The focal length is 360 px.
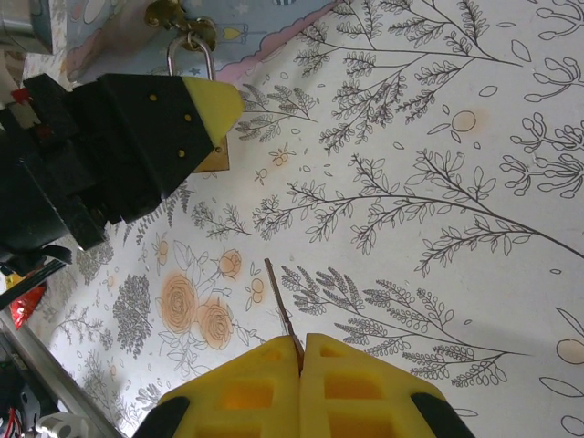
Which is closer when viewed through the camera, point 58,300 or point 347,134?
point 347,134

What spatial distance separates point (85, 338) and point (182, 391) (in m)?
0.31

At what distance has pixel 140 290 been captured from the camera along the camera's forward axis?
0.27 meters

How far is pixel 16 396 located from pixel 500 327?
46.9 cm

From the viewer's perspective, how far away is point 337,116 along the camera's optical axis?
0.593ft

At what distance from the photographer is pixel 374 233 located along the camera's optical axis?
16.1 centimetres

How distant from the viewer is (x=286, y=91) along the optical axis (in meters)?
0.20

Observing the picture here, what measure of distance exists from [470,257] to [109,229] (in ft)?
0.96

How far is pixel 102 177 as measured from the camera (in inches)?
5.87

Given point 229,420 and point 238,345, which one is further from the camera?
point 238,345

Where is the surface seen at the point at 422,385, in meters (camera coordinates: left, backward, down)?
(-0.024, -0.066, 0.031)

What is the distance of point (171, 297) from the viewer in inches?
9.75

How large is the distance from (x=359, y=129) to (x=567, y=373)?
0.406 feet

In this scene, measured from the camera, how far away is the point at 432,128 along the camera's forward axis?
15.0cm

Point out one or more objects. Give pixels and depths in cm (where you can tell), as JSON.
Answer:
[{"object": "key", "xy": [281, 301], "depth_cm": 18.7}, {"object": "brass hasp", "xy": [169, 13]}]

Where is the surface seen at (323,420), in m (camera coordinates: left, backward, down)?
(-0.005, -0.057, 0.032)

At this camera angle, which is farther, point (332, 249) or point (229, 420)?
point (332, 249)

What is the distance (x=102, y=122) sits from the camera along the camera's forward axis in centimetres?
15.2
